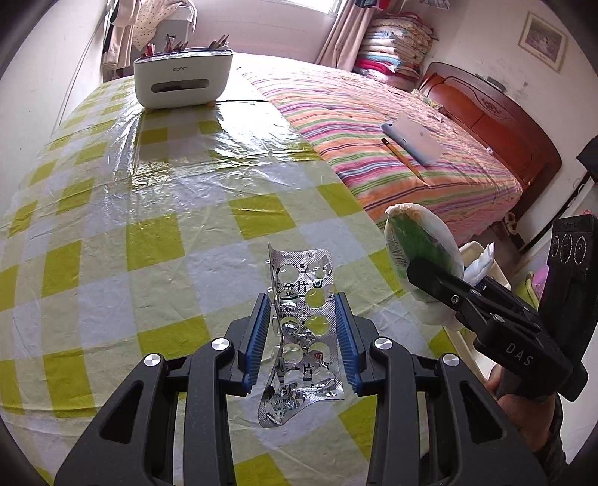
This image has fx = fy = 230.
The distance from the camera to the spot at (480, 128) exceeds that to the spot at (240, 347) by 1324 mm.
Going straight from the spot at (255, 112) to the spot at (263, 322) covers 439 mm.
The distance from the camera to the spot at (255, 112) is 406 mm.
